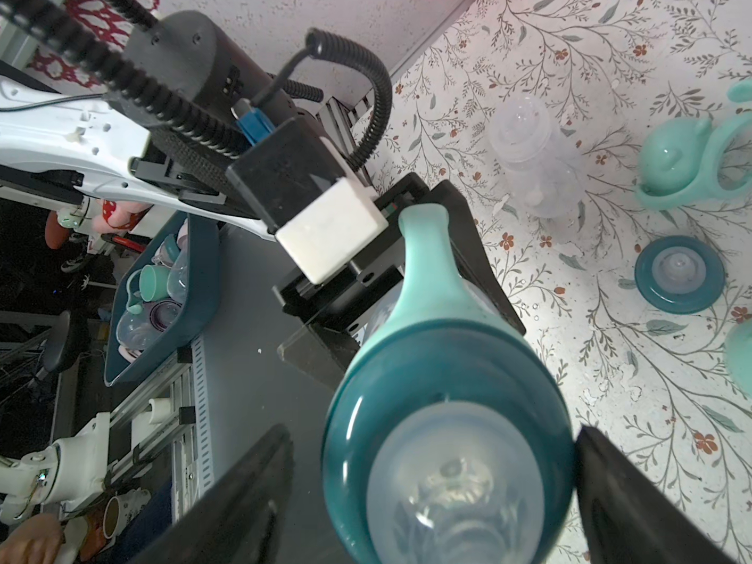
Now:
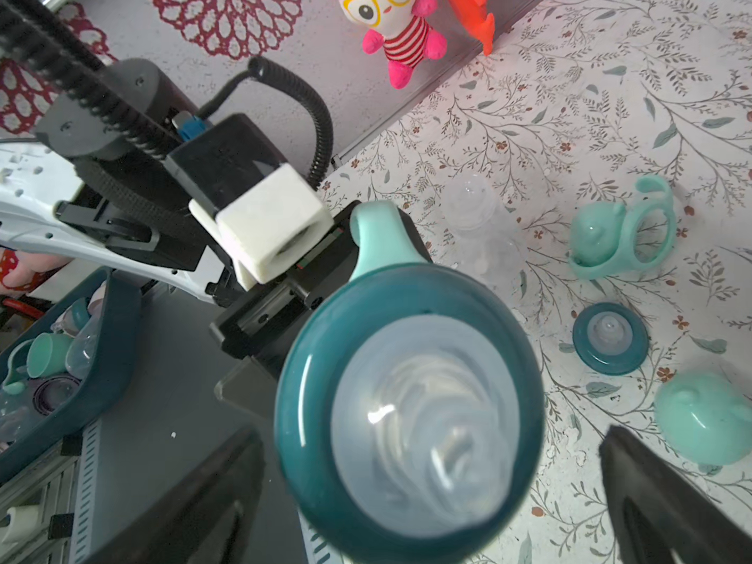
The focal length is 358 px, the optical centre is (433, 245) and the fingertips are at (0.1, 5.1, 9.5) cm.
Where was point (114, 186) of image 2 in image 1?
[179, 148]
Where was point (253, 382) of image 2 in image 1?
[308, 348]
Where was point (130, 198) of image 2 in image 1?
[195, 160]
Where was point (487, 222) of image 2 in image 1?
[541, 151]
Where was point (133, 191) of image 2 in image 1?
[198, 155]
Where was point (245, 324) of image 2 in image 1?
[303, 289]
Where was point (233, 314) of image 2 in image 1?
[292, 281]
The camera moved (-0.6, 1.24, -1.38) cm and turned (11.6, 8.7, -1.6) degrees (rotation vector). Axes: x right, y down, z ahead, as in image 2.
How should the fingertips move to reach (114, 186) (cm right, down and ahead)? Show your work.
In image 1: (179, 148)
Lens distortion: small
Corrected for the turn = (179, 148) rotated by (-11.6, -8.7, 1.6) degrees = (101, 207)
Disparity in y = 207 - 186 = 21 px
Pixels from centre = 207 - 245 = -38 px
Depth = (focal length × move down - pixels from centre × move ahead) / disparity = (358 × 1.24 - (-38) × (-1.38)) / 21 = (443.92 - 52.44) / 21 = 391.48 / 21 = 18.6 cm
Right of the camera ≈ -16.6 cm
Down from the camera ≈ -2.9 cm
Offset = (right, down, depth) - fingertips = (-16.6, -2.9, 18.6) - (0.1, 5.1, 9.5) = (-16.7, -8.0, 9.1) cm
Between the fingers? no
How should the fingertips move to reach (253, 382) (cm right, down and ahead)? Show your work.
In image 1: (308, 348)
Lens distortion: small, but non-square pixels can throw off triangulation
Depth ≈ 16.3 cm
Right of the camera ≈ -8.2 cm
Down from the camera ≈ 5.8 cm
Offset = (right, down, depth) - fingertips = (-8.2, 5.8, 16.3) - (0.1, 5.1, 9.5) = (-8.3, 0.7, 6.8) cm
Between the fingers? no
